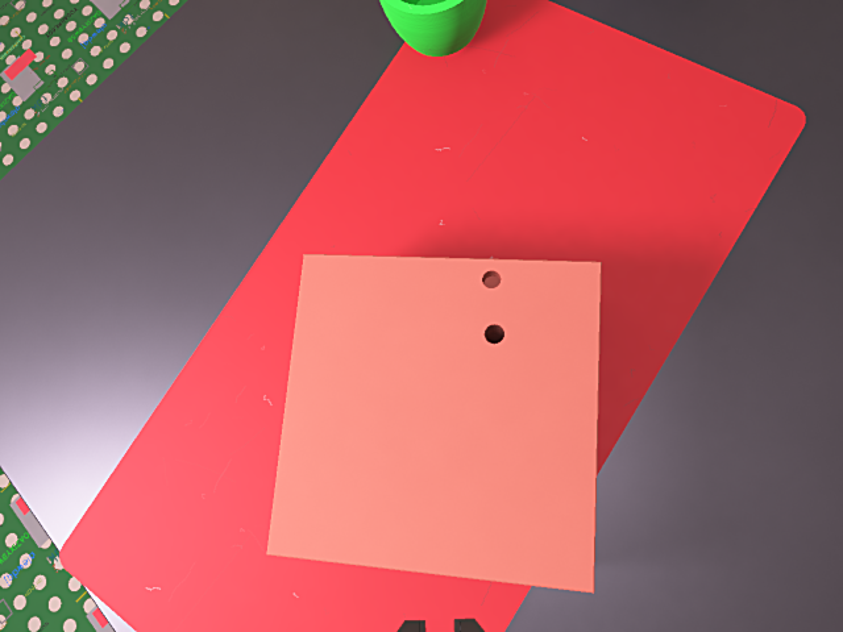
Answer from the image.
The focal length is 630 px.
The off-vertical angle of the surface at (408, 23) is 2°.
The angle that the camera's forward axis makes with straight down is 16°.
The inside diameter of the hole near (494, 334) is 8 mm.
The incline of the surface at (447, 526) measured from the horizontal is 0°.
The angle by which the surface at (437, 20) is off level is 89°.
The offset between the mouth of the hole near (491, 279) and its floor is 8 mm.
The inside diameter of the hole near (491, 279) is 8 mm.
